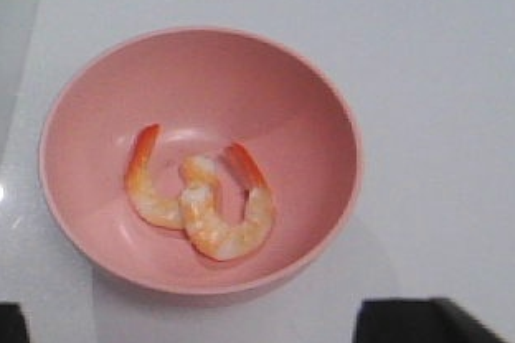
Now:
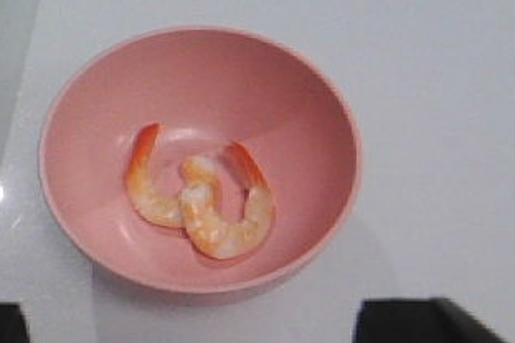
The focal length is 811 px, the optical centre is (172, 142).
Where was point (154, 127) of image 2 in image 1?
[154, 128]
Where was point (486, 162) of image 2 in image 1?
[487, 163]
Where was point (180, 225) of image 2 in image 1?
[181, 226]
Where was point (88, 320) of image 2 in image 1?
[88, 321]
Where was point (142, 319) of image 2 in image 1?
[143, 320]
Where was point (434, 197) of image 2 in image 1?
[435, 197]
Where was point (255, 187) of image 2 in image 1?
[255, 188]
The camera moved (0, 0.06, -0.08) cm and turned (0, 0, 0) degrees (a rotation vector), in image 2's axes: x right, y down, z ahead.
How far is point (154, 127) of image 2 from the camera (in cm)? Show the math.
Match in image 1: (154, 128)
Lens distortion: small
Corrected for the turn = (154, 128) rotated by (0, 0, 0) degrees = (154, 128)
Disparity in y = 128 - 127 = 1 px, too small to triangulate
Depth by eye: about 39.5 cm
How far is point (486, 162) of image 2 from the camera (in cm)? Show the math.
Match in image 1: (487, 163)
Lens distortion: small
Corrected for the turn = (487, 163) rotated by (0, 0, 0) degrees = (487, 163)
Disparity in x = 487 - 486 = 1 px, too small to triangulate
Depth by eye: about 40.4 cm
